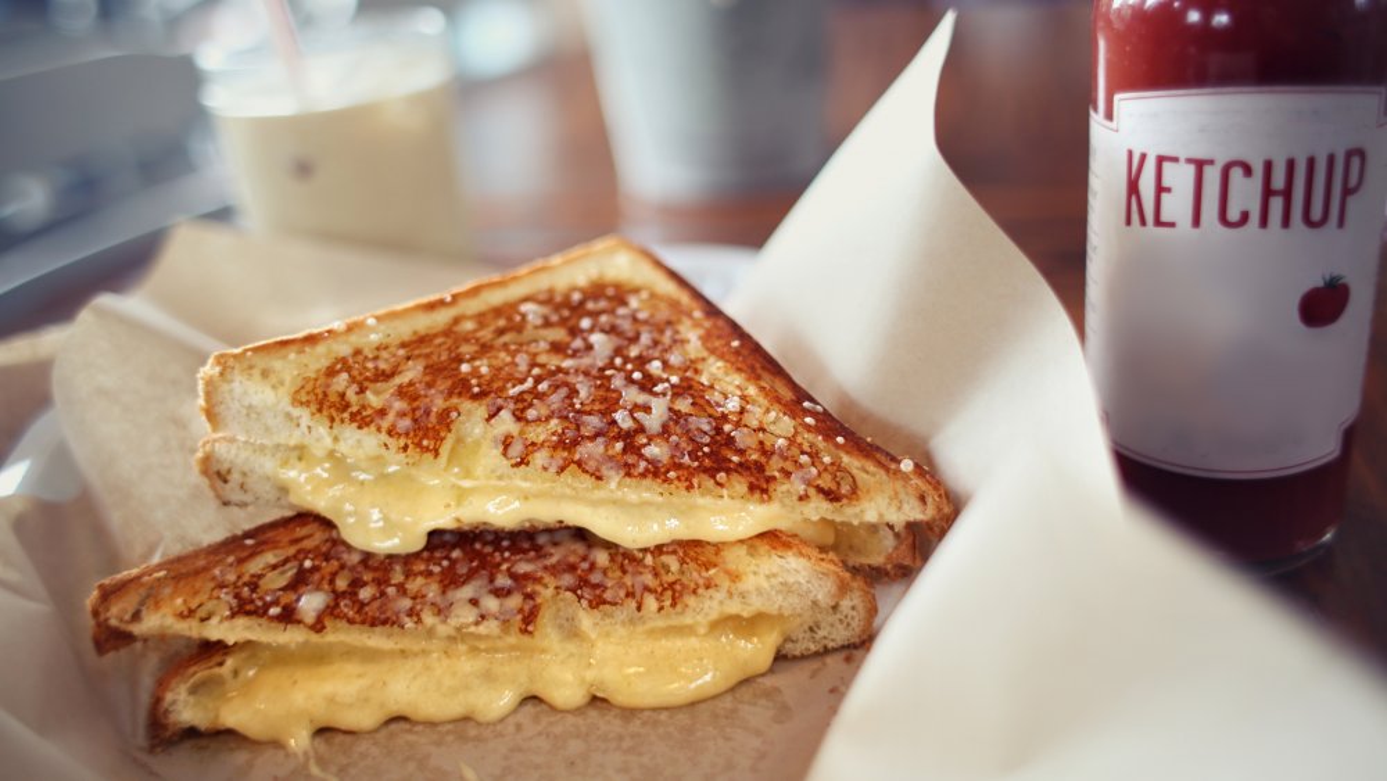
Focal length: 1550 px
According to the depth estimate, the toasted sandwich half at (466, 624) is 287 mm from the camera.
